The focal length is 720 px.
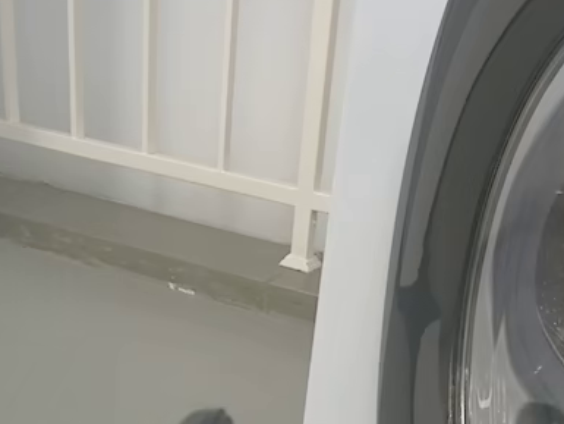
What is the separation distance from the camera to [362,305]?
55.1cm

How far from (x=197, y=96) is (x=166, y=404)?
653mm

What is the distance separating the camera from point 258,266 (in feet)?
5.017

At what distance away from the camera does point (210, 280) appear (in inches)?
60.55

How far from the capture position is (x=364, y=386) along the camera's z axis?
1.833 ft

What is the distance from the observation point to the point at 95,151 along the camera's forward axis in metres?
1.590

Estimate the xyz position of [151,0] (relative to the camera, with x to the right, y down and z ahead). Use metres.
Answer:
(-0.235, -0.383, 1.480)

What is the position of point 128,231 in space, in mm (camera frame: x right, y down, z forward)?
(-327, 51, 1622)

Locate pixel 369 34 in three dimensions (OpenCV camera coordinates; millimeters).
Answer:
(62, -118, 516)

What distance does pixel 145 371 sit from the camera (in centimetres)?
125.6

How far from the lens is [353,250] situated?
1.799 ft

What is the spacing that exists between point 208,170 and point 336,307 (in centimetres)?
99.8

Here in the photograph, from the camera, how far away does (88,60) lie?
1592 mm

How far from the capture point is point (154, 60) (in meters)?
1.524

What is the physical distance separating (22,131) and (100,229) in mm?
256
